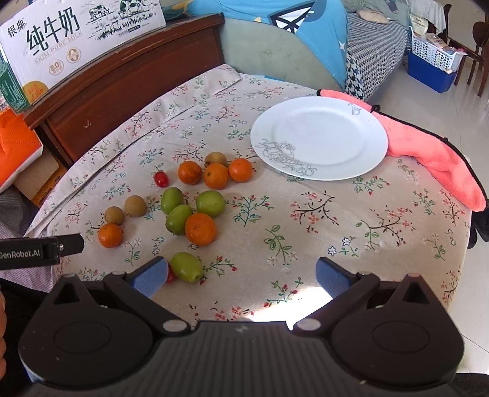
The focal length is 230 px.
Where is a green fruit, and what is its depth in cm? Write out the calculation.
Location: (186, 266)
Endpoints: (174, 254), (199, 280)
Size in pixels = √((199 - 174)² + (280 - 254)²) = 36 px
Physical size ≈ 3.6 cm
Depth = focal length · physical size / size in pixels = 230 · 3.6 / 36 = 23.0 cm
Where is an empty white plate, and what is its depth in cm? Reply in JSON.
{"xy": [321, 137], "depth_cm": 31.9}
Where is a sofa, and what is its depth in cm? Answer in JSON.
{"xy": [275, 49], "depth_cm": 42.9}
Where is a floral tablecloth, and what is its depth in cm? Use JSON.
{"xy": [306, 244], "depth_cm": 22.9}
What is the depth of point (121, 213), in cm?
28.0
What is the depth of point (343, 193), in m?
0.26
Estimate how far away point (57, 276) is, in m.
0.25
